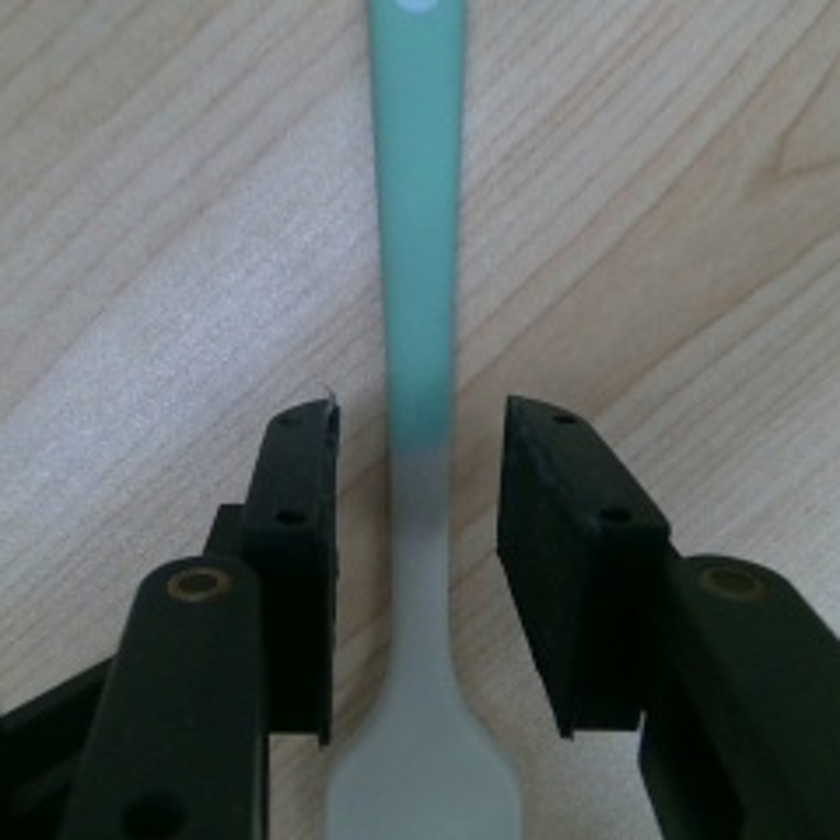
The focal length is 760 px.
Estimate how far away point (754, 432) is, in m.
0.121
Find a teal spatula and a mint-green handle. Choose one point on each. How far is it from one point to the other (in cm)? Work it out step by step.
Teal spatula: at (421, 785), depth ≈ 10.8 cm
Mint-green handle: at (418, 40), depth ≈ 11.5 cm
Difference across the image ≈ 11.0 cm
Depth difference = 11.5 - 10.8 = 0.7 cm
Distance = √(difference across the image² + depth difference²) = √(11.0² + 0.7²) = 11.0 cm
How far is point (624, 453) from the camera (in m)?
0.122
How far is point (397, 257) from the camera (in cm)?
11.9
